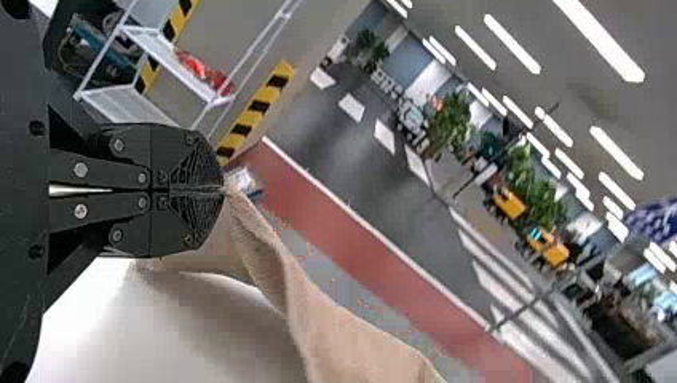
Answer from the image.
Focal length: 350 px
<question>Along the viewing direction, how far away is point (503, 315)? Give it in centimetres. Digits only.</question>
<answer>407.6</answer>
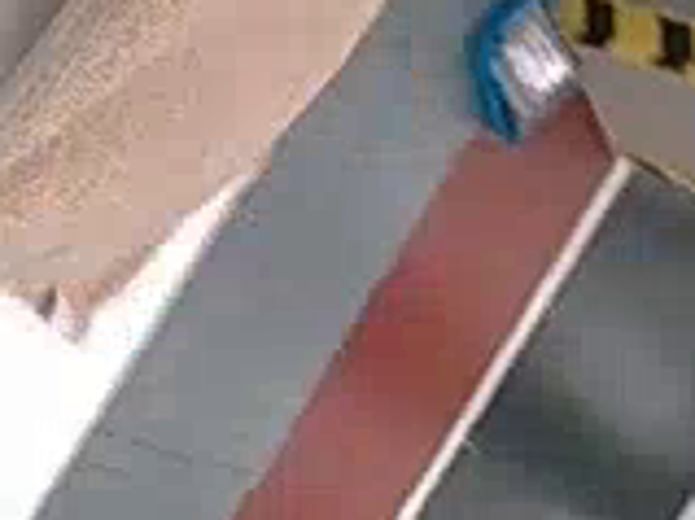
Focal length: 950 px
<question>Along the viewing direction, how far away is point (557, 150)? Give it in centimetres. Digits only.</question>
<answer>276.4</answer>
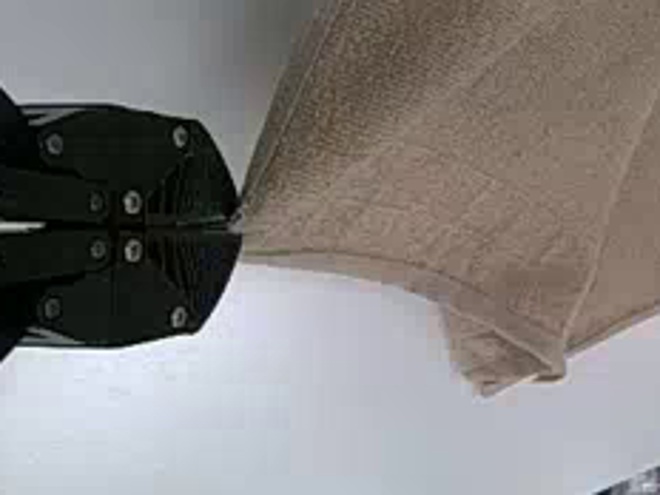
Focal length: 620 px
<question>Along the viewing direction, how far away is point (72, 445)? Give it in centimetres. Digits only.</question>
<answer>36.2</answer>
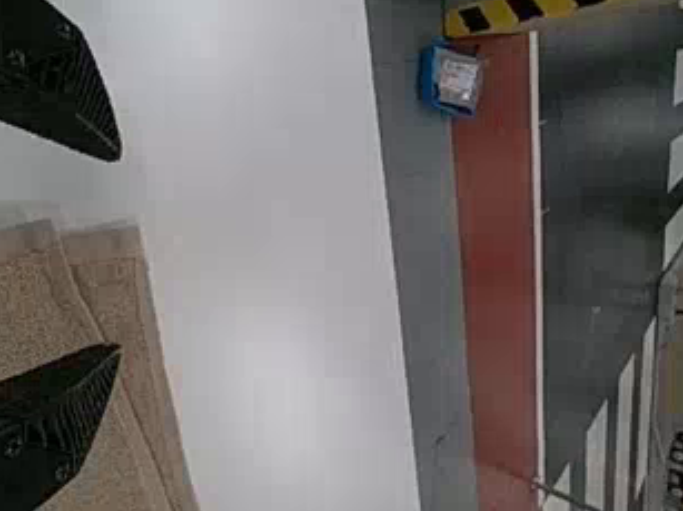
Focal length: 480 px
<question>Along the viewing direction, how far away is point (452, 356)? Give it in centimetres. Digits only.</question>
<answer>230.3</answer>
